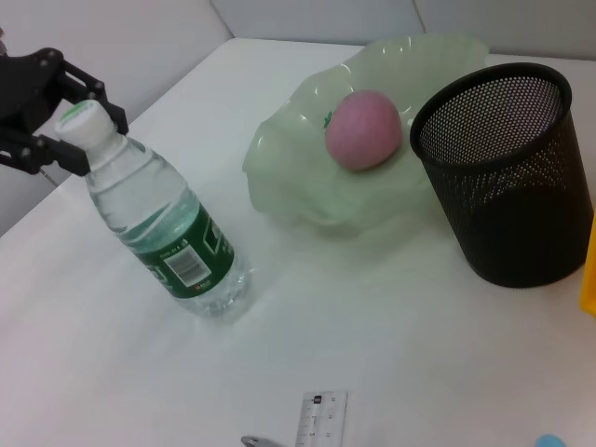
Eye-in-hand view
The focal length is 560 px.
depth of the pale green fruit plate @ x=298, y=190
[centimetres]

approximately 49 centimetres

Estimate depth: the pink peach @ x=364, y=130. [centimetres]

approximately 45 centimetres

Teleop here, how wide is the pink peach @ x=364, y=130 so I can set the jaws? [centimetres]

approximately 7 centimetres

